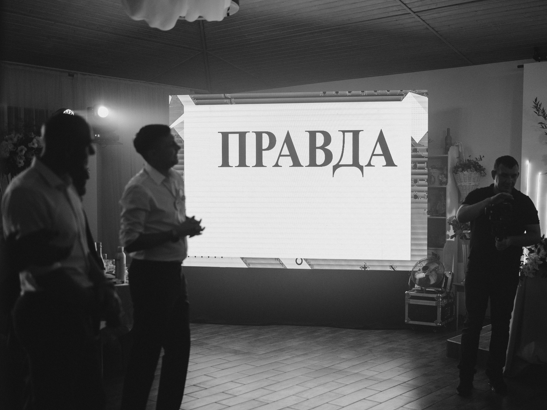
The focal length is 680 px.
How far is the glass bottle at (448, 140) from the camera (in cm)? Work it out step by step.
Endpoints: (448, 127), (447, 153)
Physical span ≈ 29.7 cm
Span in the image = √((448 − 447)² + (153 − 127)²) = 26 px
Distance = focal length × physical span / span in the image = 680 × 29.7 / 26 = 776.8 cm
